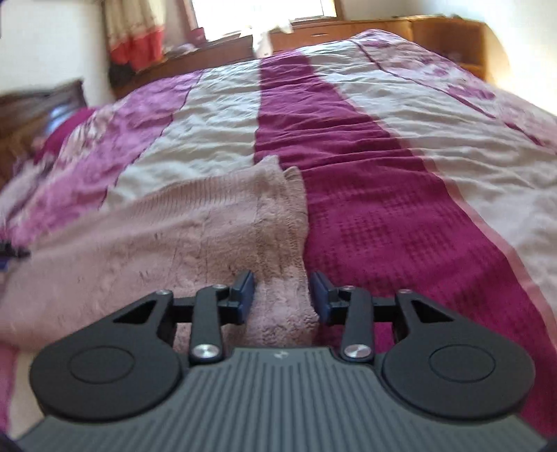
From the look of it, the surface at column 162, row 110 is thirty-three inches from the camera.
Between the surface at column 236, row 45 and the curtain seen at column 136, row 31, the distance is forty-two inches.
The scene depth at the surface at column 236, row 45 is seventy-three inches.
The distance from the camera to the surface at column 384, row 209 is eight inches.
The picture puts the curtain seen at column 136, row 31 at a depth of sixty-seven inches.
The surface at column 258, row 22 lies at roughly seventy inches from the camera.
